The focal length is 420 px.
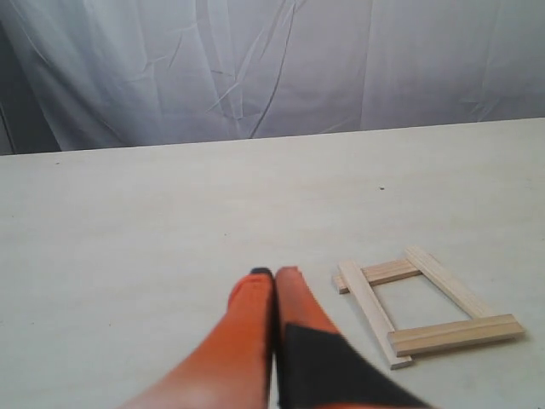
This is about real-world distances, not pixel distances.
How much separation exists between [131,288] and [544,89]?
0.905 metres

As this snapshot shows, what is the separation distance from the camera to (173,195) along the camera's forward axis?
1.781ft

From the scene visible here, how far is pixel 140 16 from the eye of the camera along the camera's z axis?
70.8cm

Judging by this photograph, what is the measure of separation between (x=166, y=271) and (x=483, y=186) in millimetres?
430

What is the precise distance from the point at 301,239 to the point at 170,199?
0.600 feet

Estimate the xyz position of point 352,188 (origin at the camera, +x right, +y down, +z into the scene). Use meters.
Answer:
(0.110, 0.004, 0.562)

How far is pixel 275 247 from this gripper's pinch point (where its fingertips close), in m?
0.328

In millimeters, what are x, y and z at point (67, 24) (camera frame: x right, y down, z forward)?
(-350, -278, 730)

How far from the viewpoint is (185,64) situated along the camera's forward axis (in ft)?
2.481

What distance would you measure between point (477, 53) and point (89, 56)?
0.725 metres

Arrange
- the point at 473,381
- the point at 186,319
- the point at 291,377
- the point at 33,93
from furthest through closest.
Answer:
1. the point at 33,93
2. the point at 186,319
3. the point at 473,381
4. the point at 291,377

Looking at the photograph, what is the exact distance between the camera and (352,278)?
399 millimetres

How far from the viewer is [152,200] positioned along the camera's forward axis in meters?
0.532

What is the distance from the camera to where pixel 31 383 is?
30.9 cm

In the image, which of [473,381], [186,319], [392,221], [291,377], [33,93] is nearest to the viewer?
[291,377]

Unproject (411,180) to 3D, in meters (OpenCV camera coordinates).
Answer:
(0.196, -0.008, 0.586)

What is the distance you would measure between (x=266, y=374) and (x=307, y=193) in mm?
479

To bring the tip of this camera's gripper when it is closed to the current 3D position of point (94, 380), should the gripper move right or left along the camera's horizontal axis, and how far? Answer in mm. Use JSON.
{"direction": "left", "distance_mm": 132}

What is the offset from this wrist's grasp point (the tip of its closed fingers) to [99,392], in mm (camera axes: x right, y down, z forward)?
(-125, 116, 184)

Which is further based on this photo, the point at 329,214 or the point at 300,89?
the point at 300,89

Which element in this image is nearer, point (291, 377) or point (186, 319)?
point (291, 377)

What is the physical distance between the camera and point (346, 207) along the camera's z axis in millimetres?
520

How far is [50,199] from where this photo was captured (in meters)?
0.532

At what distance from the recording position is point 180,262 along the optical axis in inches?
16.84

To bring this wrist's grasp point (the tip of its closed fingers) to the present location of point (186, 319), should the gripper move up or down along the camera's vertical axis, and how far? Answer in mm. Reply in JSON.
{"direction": "down", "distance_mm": 83}

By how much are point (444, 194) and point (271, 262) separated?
26.8 centimetres

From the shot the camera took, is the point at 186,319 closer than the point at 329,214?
Yes
